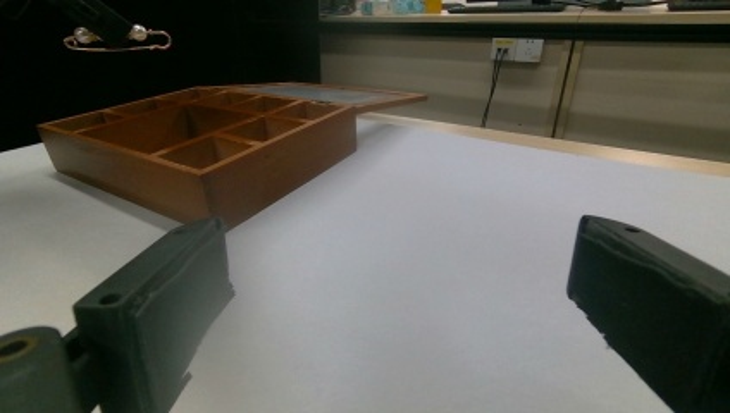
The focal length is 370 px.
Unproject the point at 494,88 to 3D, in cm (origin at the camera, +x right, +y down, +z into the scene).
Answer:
(50.0, -45.2, 141.6)

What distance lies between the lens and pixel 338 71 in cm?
178.8

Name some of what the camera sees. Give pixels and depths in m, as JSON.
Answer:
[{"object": "box", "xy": [197, 150], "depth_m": 0.314}, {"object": "clip", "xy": [138, 31], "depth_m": 0.299}]

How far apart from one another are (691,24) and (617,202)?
1141 mm

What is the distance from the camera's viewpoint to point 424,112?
5.314ft

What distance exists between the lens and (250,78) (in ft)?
3.820

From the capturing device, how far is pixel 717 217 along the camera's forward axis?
10.61 inches

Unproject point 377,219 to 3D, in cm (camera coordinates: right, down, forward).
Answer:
(1.1, 0.9, 28.5)

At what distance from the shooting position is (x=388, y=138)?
0.438 meters

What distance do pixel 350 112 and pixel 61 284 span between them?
0.274 m

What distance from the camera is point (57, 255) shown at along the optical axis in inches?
10.26

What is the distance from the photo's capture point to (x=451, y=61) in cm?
146.1

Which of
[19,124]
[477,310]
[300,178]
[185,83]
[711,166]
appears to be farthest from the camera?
[185,83]

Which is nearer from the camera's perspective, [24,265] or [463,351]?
[463,351]

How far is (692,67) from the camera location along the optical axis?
42.91 inches

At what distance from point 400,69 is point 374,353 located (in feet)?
5.161

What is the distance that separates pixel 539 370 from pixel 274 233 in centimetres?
18.8

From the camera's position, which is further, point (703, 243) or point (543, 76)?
point (543, 76)
